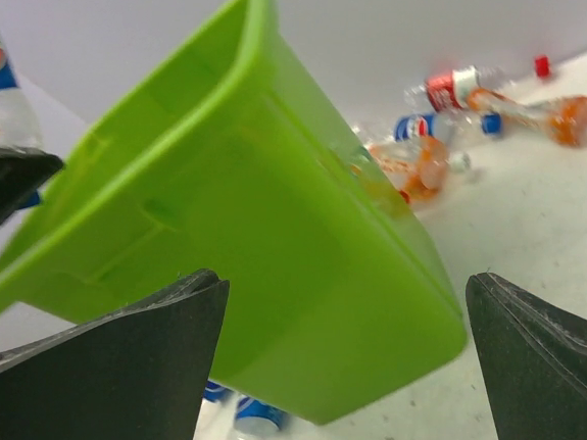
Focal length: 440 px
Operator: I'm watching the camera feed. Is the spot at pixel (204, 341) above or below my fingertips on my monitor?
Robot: Below
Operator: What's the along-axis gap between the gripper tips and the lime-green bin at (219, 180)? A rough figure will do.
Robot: About 12 centimeters
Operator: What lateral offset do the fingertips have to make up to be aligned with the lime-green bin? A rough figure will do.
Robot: Left 8 centimeters
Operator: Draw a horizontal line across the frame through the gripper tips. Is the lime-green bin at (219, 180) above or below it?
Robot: Above
